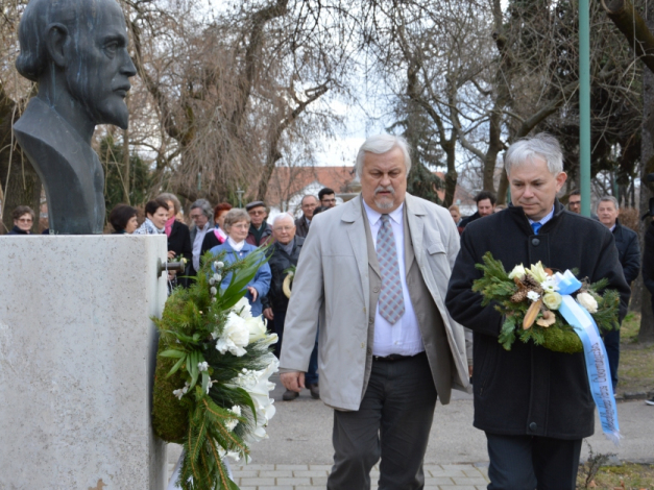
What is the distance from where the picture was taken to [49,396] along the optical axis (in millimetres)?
2941

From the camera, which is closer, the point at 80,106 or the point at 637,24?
the point at 80,106

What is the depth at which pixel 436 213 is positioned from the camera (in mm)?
3916

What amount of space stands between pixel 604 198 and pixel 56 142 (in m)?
5.83

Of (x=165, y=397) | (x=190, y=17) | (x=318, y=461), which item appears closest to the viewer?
(x=165, y=397)

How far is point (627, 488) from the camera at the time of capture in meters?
4.79

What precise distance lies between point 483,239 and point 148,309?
5.23ft

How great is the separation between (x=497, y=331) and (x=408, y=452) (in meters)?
0.90

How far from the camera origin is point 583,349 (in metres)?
3.03

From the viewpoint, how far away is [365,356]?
3.52 metres

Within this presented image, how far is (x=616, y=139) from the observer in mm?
18119

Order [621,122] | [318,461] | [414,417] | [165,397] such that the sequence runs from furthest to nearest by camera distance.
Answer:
[621,122]
[318,461]
[414,417]
[165,397]

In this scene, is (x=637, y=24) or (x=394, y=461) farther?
(x=637, y=24)

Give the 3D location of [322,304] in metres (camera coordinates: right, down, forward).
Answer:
(-0.02, 0.32, 3.83)

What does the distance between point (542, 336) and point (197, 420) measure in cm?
145

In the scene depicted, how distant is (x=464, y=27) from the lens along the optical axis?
794cm

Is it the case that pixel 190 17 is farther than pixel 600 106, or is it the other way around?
pixel 600 106

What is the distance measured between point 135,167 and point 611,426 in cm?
2182

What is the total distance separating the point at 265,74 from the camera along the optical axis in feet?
30.8

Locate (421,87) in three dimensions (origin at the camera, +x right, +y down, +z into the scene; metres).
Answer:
(1.40, -2.33, 10.56)

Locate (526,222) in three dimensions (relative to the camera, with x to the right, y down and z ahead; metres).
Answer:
(0.94, -0.11, 3.38)

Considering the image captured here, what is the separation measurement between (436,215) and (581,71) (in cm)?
436

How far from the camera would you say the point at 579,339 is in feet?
9.78
